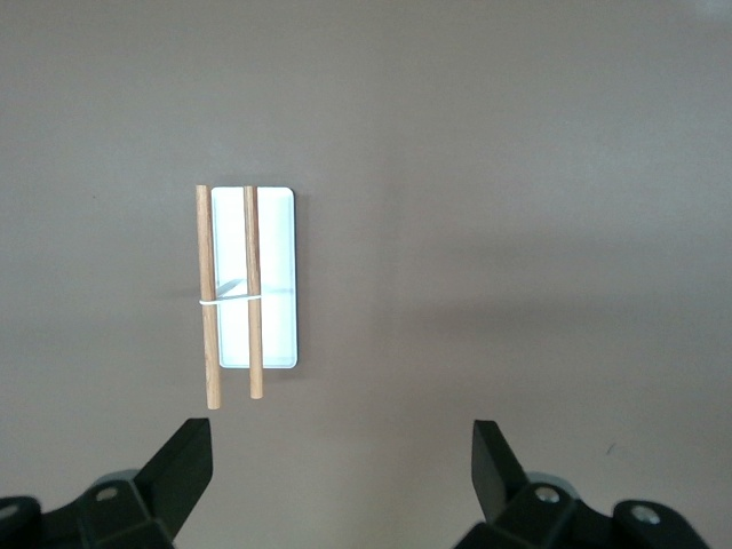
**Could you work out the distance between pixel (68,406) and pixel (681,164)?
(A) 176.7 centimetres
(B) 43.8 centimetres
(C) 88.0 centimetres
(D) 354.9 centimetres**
(C) 88.0 centimetres

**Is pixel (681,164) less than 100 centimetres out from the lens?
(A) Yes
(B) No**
(A) Yes

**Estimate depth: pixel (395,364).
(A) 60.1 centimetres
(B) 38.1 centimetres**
(A) 60.1 centimetres

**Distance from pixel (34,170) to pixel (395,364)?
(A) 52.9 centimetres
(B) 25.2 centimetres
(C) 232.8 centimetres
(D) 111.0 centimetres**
(A) 52.9 centimetres

